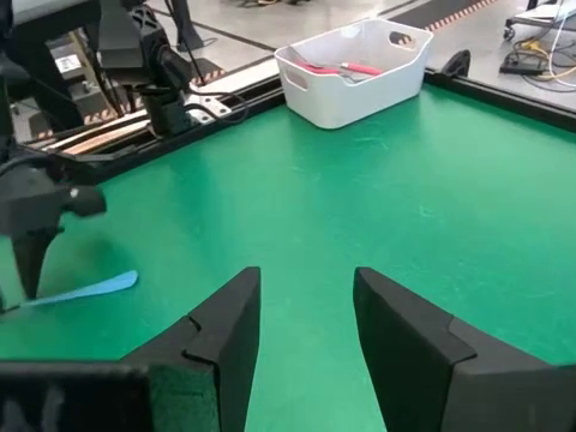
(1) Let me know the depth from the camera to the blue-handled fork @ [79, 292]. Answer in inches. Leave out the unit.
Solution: 14.6
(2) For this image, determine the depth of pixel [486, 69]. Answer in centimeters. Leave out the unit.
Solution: 256.7
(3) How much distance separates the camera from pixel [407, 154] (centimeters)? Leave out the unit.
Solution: 48.1
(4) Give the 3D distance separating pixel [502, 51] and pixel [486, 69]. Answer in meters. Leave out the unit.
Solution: 0.313
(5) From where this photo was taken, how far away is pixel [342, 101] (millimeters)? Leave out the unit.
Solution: 517
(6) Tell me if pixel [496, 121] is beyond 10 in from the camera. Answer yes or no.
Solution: Yes.
